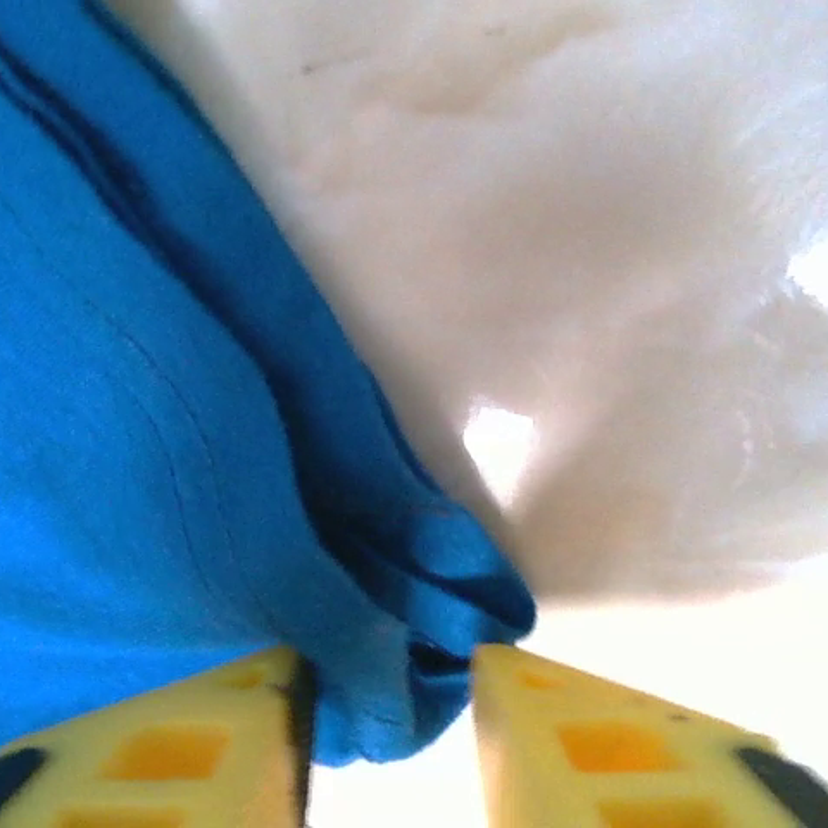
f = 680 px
**Question:** What's the left/right, up/down, in/out move that gets the jaws onto the blue shirt at (x=423, y=692)?
**Answer:** 0.4 centimetres to the right, 0.3 centimetres down, 0.1 centimetres forward

